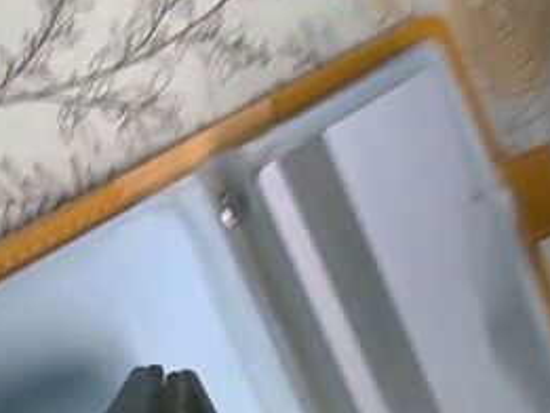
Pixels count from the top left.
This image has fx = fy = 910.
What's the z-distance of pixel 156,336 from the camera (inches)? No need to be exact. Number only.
6
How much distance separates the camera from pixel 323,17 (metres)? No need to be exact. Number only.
0.21
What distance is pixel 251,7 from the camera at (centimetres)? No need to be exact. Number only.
19
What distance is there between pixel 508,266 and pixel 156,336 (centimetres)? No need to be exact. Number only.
9
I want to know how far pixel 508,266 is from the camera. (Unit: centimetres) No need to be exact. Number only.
21
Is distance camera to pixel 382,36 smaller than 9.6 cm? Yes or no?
no
